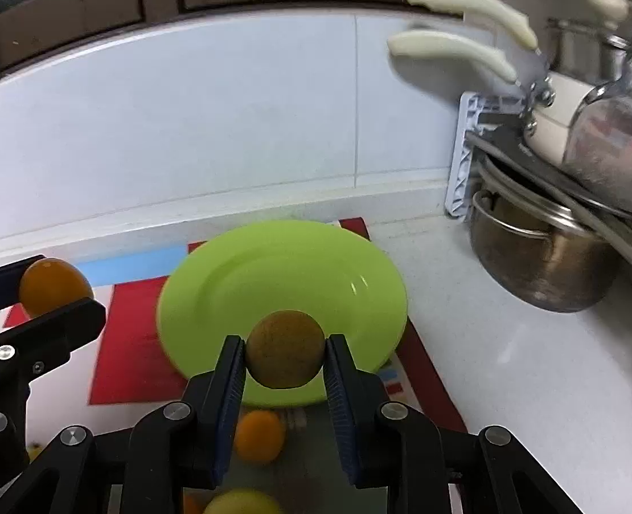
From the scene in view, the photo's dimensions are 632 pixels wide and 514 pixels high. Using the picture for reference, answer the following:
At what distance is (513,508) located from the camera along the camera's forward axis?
0.047m

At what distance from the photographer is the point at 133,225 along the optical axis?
14.13 inches

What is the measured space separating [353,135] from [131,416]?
0.352 m

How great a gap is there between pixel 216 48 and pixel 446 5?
0.221m

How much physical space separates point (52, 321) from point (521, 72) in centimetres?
45.5

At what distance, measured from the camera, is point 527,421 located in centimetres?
21.8

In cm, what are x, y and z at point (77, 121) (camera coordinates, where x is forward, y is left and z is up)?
(27.9, 24.2, 14.0)

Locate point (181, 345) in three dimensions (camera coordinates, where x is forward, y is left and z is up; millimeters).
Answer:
(265, 109, -73)

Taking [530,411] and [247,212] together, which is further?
[247,212]

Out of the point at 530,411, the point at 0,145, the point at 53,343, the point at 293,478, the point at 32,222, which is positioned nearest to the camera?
the point at 53,343

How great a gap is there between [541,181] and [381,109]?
0.189m

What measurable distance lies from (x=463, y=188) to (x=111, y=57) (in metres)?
0.420

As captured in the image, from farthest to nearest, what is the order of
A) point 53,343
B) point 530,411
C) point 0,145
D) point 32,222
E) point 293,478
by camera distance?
point 32,222
point 0,145
point 530,411
point 293,478
point 53,343

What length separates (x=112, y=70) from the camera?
262 millimetres

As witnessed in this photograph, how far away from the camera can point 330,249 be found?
36.4 cm

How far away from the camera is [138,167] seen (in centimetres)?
33.2

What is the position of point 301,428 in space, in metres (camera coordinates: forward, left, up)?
(0.227, 0.008, -0.122)

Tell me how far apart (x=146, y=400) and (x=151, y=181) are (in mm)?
229

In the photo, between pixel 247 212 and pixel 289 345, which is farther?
pixel 247 212

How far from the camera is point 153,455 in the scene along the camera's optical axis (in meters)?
0.059

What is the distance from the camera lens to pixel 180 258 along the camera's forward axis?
1.200ft

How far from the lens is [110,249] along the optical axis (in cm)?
36.0
